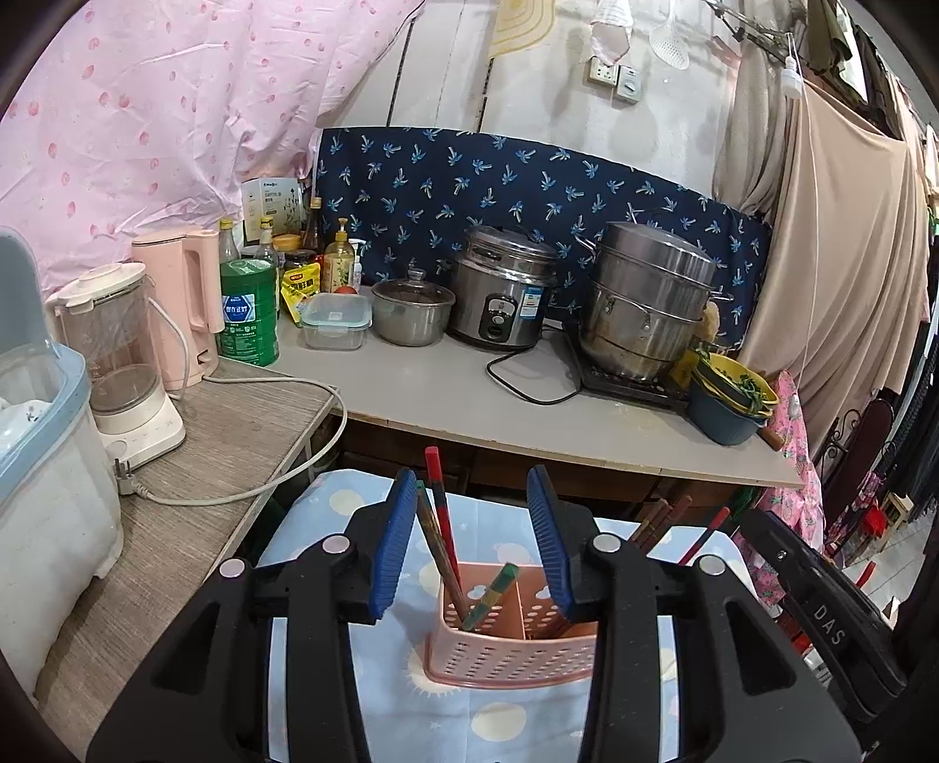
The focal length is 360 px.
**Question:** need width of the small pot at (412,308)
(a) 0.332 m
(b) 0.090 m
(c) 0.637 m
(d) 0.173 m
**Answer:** (d) 0.173 m

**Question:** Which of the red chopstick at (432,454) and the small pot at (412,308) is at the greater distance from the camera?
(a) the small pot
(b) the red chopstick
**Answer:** (a) the small pot

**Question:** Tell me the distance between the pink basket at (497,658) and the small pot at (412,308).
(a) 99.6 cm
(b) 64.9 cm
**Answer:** (b) 64.9 cm

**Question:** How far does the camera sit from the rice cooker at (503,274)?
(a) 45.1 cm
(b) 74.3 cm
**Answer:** (b) 74.3 cm

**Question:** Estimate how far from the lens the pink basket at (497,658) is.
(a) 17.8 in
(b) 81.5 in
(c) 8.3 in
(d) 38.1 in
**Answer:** (c) 8.3 in

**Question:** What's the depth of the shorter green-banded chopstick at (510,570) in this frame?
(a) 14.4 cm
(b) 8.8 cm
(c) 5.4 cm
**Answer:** (a) 14.4 cm

